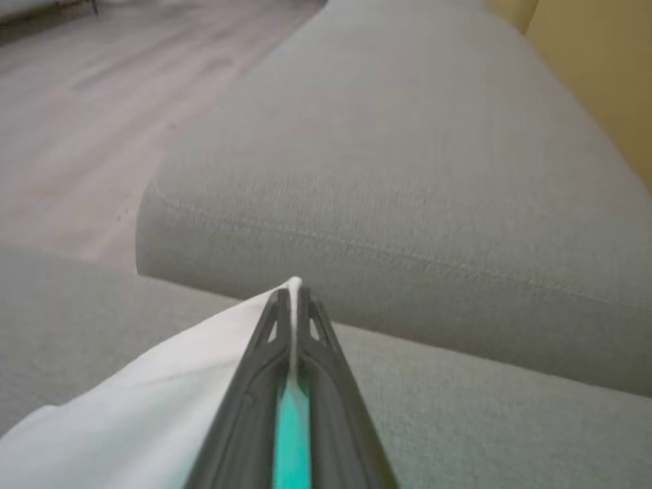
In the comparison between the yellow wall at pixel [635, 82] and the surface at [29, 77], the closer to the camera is the yellow wall at pixel [635, 82].
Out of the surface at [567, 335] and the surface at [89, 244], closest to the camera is the surface at [567, 335].
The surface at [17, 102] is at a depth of 114.8 cm.
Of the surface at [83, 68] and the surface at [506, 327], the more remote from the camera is the surface at [83, 68].
